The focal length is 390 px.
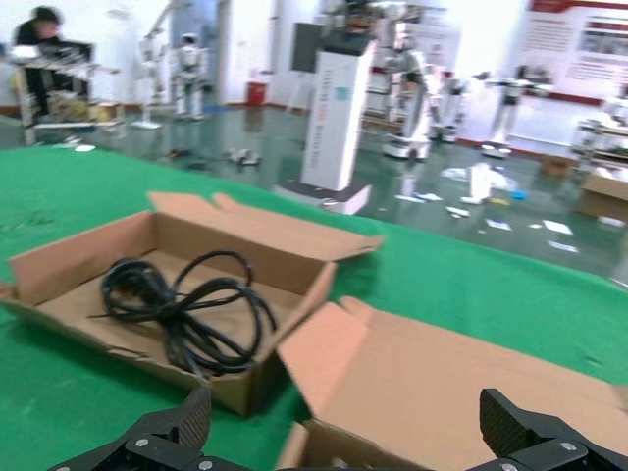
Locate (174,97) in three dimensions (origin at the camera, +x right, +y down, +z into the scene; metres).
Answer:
(-1.972, -1.949, 5.313)

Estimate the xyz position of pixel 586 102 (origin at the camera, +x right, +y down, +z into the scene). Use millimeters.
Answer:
(3877, -1942, 5452)

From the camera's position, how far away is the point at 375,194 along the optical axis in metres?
3.536

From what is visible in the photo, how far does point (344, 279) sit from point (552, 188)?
532.3cm

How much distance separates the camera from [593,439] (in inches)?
10.75

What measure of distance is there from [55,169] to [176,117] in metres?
5.203

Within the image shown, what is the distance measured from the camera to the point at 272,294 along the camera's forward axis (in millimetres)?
445

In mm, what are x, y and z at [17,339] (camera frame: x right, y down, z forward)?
(-254, 86, 323)

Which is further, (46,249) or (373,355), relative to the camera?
(46,249)

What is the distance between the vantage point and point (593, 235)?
3382mm

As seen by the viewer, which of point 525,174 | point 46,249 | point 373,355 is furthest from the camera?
point 525,174

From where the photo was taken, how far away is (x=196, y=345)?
31.3cm

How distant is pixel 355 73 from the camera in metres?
2.257

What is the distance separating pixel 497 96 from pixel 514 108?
0.320m

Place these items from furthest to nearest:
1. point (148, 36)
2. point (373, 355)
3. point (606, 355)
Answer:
1. point (148, 36)
2. point (606, 355)
3. point (373, 355)

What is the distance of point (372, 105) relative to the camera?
559.4cm

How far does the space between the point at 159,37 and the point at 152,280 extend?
5.708 m

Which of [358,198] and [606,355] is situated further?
[358,198]

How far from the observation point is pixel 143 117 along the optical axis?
5.120m

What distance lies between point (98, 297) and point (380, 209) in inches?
114.61

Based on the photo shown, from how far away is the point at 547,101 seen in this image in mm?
5641

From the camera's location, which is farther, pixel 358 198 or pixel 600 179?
pixel 600 179

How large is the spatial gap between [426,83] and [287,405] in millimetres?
5051
